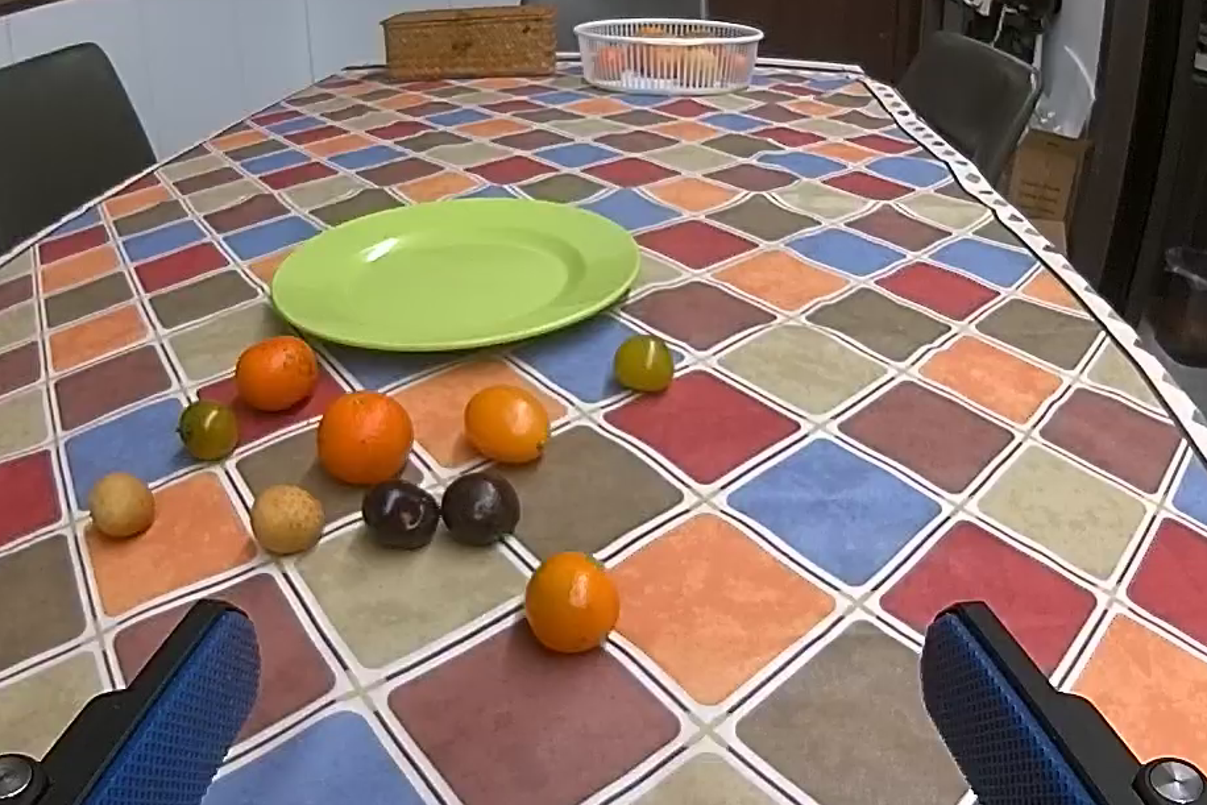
If the tan round fruit located at (289, 517) and the orange located at (575, 600) were both pushed rightward across the camera's view, which of the orange located at (575, 600) or the tan round fruit located at (289, 517) would be in the lead?
Answer: The orange.
Drawing a vertical line through the tan round fruit located at (289, 517), how many of the orange located at (575, 600) and the tan round fruit located at (289, 517) lie strictly to its left in the picture: none or one?
Answer: None.
